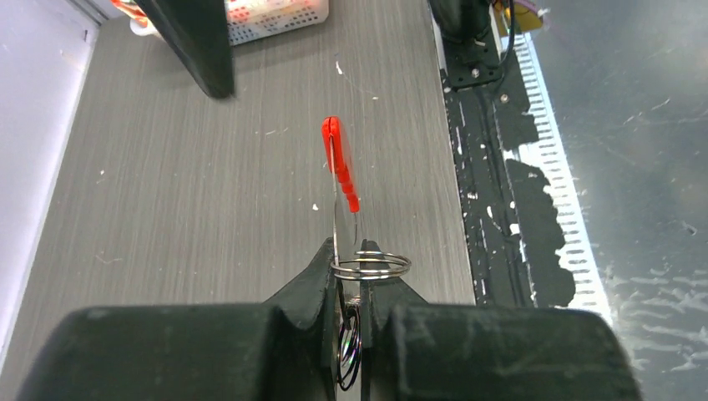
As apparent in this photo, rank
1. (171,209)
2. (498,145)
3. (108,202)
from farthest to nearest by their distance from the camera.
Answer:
(108,202) → (171,209) → (498,145)

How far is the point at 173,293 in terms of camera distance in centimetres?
51.1

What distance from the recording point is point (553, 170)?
0.425 m

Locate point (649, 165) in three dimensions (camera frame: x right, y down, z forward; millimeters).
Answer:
(330, -41, 399)

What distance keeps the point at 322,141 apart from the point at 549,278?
342 millimetres

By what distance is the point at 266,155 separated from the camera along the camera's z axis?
0.550 metres

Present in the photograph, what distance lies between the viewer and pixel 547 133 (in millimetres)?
443

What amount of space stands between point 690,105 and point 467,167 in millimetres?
254

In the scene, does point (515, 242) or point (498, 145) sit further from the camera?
point (498, 145)

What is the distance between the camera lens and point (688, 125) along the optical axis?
1.317ft

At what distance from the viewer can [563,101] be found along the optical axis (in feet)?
1.480

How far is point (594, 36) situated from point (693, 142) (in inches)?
7.08

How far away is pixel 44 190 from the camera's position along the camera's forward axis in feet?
2.176

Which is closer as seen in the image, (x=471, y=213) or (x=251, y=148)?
(x=471, y=213)

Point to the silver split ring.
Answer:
[371, 266]

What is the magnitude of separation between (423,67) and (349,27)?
0.159 metres

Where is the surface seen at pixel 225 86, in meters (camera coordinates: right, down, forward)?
(-0.052, -0.047, 0.145)

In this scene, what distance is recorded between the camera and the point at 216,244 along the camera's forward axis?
1.704 ft
